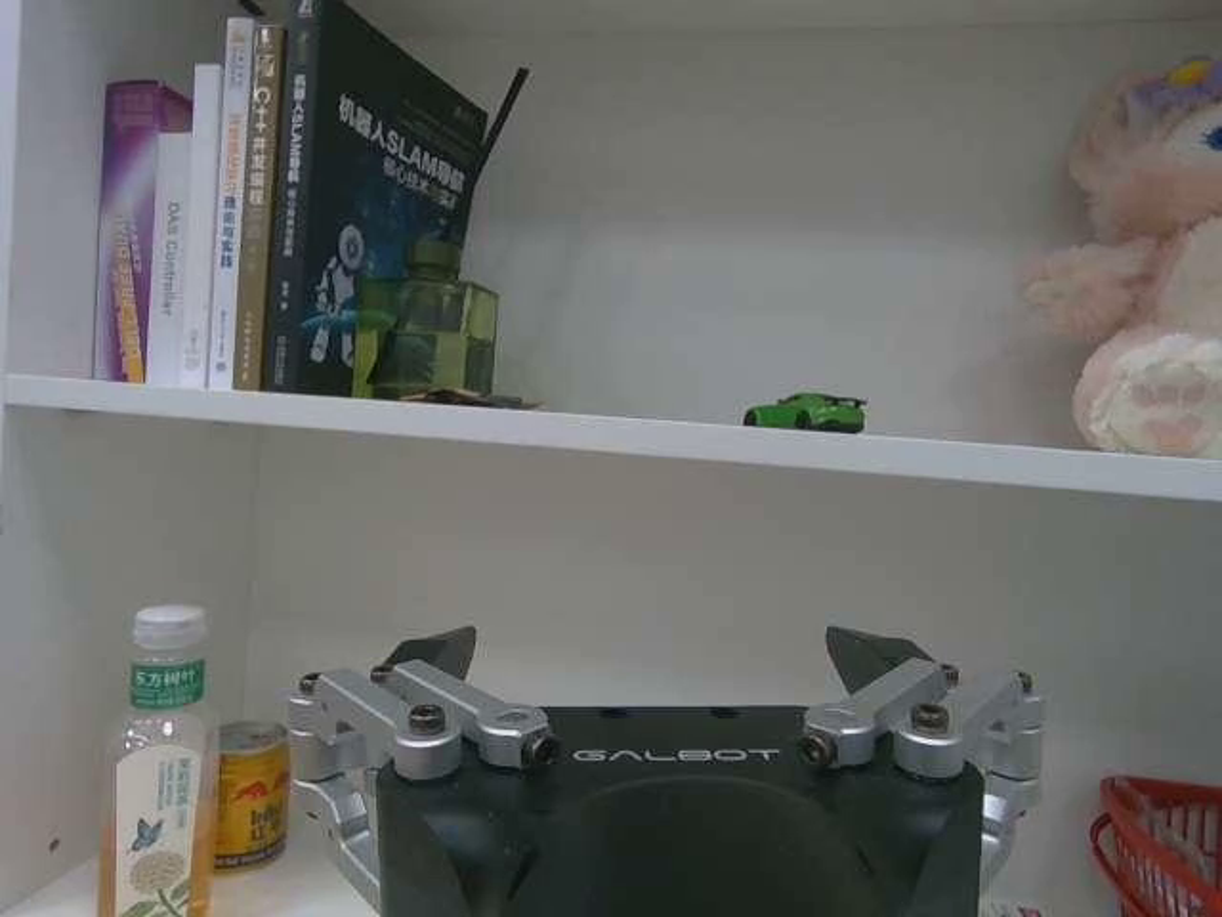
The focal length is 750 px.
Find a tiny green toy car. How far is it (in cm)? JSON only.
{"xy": [804, 411], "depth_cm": 41.9}
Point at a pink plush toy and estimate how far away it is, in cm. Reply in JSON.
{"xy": [1146, 289], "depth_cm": 45.1}
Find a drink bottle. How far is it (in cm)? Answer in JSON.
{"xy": [157, 765], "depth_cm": 45.0}
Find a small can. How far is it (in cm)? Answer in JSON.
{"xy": [249, 795], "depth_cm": 52.8}
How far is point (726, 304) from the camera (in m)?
0.60
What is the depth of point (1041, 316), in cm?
47.5
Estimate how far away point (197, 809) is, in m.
0.47
